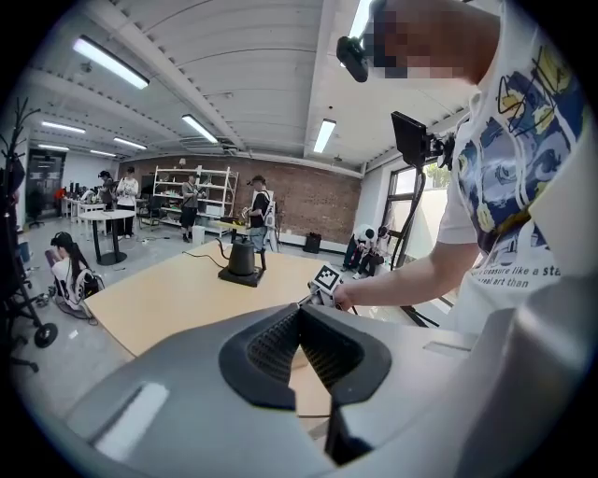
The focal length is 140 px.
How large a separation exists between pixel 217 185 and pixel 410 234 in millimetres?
5223

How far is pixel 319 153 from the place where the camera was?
3.571 meters

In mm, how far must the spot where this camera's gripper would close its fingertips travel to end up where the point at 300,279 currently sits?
701

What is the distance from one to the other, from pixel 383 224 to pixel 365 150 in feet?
6.047

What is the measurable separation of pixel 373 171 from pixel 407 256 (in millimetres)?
2426

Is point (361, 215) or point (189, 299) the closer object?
point (189, 299)

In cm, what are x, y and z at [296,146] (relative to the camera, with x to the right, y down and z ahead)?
(-4.2, -244.2, 340.1)

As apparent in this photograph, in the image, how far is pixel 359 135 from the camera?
2.344m

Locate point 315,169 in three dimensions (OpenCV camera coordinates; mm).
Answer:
(511, -2025, 3964)

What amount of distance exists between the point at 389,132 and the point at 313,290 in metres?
3.016

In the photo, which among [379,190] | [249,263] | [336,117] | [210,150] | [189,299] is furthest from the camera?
[210,150]

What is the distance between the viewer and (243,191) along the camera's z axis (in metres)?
4.044

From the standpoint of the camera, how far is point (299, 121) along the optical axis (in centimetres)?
231.5

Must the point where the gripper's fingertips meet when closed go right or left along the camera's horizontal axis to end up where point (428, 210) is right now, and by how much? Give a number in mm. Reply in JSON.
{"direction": "right", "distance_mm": 2257}

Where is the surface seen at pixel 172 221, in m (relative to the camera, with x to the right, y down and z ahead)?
(-3.985, -0.484, 3.590)

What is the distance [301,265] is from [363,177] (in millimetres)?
3880

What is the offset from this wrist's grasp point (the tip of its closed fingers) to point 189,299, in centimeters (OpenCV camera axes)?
(-41.4, 17.9, 31.4)

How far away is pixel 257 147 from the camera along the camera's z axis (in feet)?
12.329

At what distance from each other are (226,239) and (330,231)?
10.060 ft

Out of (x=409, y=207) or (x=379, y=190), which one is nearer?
(x=409, y=207)

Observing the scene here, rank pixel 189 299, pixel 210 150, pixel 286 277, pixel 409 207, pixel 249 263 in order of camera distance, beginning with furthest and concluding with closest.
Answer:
pixel 210 150
pixel 409 207
pixel 286 277
pixel 249 263
pixel 189 299

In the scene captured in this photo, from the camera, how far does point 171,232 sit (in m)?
3.214

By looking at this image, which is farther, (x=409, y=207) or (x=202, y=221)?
(x=202, y=221)

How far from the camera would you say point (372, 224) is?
322.3cm

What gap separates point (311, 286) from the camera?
36.7 centimetres

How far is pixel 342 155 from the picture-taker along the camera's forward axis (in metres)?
3.413

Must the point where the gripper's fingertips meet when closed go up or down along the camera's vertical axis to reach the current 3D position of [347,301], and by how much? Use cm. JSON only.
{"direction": "down", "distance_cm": 12.5}
